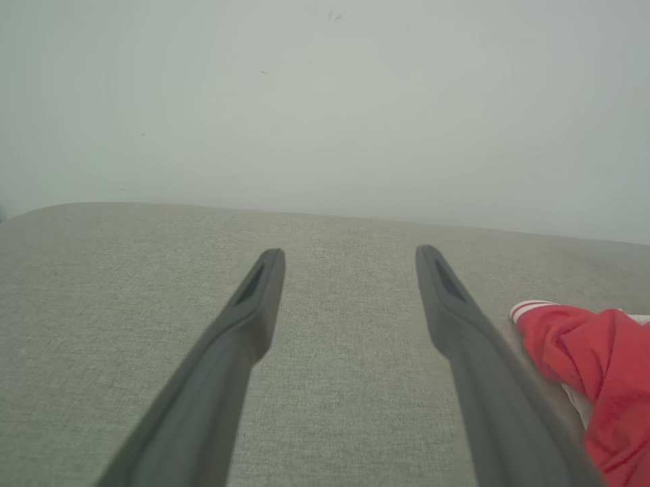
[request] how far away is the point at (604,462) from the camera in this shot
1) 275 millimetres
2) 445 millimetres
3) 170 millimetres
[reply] 3)
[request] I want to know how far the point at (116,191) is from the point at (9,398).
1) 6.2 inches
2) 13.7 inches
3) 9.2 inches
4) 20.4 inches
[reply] 4)
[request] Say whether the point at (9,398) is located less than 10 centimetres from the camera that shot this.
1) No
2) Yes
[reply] 1)
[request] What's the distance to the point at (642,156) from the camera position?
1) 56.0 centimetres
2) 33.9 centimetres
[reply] 1)
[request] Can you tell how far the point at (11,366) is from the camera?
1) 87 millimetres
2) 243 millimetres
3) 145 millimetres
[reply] 2)
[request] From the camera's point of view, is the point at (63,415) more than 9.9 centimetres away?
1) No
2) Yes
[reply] 2)
